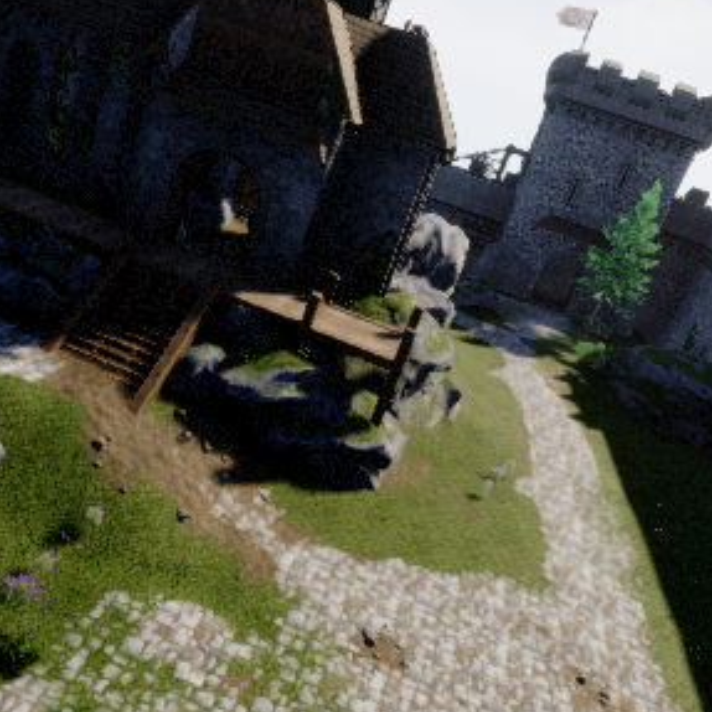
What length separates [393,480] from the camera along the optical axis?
2507cm

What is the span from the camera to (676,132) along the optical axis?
2176 inches

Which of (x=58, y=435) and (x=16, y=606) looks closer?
(x=16, y=606)

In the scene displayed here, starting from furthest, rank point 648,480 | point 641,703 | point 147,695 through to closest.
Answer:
point 648,480
point 641,703
point 147,695

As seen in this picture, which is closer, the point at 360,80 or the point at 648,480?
the point at 360,80

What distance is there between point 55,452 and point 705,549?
22.6 m

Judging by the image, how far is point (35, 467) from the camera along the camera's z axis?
58.9 feet

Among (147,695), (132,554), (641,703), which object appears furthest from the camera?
(641,703)

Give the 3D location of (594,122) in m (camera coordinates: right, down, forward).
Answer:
(16.40, -16.38, 56.21)

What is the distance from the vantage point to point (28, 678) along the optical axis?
14.0 metres

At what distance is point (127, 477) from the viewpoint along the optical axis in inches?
747

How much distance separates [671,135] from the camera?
55.5m

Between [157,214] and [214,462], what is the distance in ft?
31.0

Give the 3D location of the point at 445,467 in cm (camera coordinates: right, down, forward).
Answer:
(296, 378, 2777)

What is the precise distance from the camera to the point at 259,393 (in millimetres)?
22083

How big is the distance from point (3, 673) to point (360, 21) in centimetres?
2254

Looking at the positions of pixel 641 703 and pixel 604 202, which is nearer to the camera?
pixel 641 703

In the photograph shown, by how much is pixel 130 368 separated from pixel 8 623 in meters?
8.21

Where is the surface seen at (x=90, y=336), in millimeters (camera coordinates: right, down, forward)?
(-7777, -604, 22542)

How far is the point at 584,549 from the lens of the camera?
2613 cm

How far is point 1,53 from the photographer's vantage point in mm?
28505

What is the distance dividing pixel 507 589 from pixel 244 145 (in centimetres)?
1549

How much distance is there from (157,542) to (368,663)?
5.43 meters
